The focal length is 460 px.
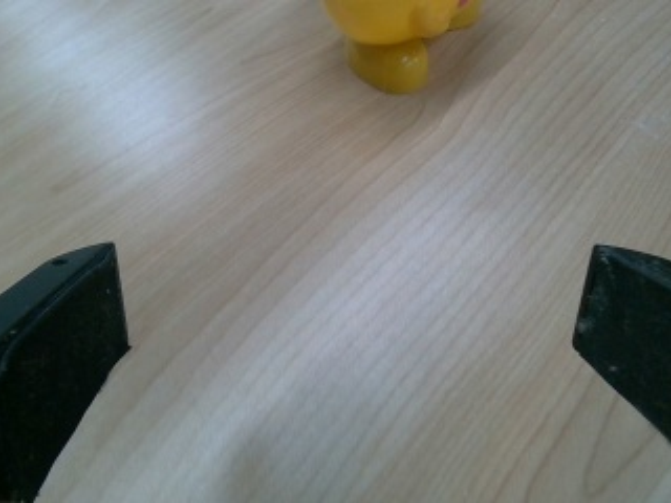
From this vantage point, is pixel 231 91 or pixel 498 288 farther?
pixel 231 91

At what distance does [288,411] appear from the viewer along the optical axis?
0.15 m

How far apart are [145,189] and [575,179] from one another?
0.609 feet

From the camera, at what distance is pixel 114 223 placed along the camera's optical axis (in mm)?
192

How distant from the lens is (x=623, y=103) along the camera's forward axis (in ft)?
0.72

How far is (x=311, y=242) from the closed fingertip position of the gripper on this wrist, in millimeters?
72

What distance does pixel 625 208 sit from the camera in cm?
18.8

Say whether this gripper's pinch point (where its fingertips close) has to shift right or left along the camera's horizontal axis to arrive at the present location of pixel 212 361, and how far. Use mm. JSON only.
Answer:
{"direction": "left", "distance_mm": 46}

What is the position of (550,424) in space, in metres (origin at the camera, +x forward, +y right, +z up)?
(0.147, 0.067, -0.054)

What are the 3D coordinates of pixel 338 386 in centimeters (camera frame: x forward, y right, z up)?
(15.4, 0.1, -4.6)

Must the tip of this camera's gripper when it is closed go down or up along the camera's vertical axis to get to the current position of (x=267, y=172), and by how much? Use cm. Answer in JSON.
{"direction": "up", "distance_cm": 3.7}

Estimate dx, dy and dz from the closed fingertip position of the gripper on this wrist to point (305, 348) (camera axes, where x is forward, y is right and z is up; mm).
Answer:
(49, -13, -32)

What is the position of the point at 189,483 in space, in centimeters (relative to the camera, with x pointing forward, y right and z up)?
(14.1, -4.6, -7.4)

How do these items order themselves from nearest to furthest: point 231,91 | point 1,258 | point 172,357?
point 172,357 < point 1,258 < point 231,91

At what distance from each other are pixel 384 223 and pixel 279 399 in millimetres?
80

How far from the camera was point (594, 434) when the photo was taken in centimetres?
14.5

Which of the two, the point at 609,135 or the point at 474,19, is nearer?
the point at 609,135

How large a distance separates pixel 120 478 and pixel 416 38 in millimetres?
214

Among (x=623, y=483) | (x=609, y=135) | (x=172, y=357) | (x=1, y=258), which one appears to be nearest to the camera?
(x=623, y=483)

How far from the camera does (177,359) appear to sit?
16.1 centimetres

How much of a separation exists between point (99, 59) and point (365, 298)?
210 mm

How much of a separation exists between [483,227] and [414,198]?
30mm

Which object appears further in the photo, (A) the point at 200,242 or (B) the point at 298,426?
(A) the point at 200,242

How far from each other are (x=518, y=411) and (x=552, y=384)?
0.049 feet

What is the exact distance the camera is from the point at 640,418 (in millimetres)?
147

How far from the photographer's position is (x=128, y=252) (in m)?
0.18

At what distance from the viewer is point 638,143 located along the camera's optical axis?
8.06 inches
